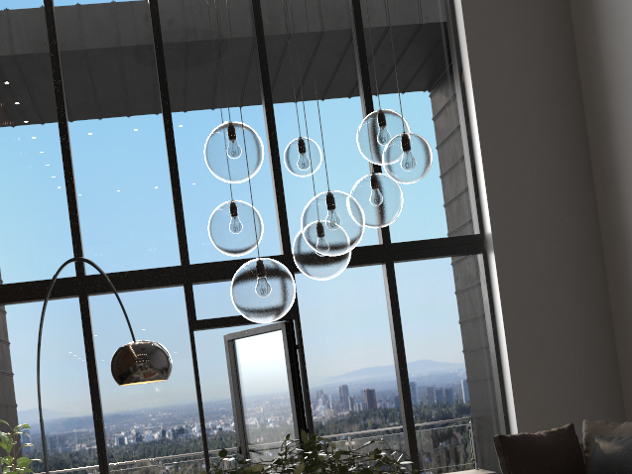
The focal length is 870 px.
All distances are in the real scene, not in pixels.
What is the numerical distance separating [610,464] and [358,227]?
3.54m

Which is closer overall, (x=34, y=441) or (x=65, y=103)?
(x=34, y=441)

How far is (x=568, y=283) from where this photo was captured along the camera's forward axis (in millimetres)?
7512

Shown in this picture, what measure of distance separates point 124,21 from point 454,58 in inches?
112

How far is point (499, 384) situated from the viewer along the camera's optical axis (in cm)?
741

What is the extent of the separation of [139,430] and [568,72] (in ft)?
15.5

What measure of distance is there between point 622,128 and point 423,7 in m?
2.05

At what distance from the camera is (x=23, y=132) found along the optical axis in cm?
727

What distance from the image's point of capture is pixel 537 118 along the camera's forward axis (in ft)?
25.4

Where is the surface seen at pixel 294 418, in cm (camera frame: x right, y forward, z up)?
(-18, 715, -152)

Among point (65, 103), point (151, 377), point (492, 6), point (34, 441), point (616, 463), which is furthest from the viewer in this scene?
point (492, 6)

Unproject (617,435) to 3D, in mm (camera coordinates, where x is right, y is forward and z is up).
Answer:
(2133, 6126, -1404)

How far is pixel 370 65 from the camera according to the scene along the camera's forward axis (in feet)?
25.9

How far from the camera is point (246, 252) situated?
378 centimetres

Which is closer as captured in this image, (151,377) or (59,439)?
(151,377)

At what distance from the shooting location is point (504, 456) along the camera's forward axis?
5.93 meters

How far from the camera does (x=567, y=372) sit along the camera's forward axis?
24.1 ft

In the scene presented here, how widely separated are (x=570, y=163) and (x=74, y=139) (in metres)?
4.19

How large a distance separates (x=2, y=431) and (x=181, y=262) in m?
2.01

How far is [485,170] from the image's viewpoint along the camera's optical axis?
7.58m

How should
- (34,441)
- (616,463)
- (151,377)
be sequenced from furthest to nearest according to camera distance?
1. (34,441)
2. (616,463)
3. (151,377)

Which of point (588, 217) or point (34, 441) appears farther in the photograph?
point (588, 217)

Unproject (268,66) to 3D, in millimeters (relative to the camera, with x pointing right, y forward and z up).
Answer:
(-409, 7623, 1406)
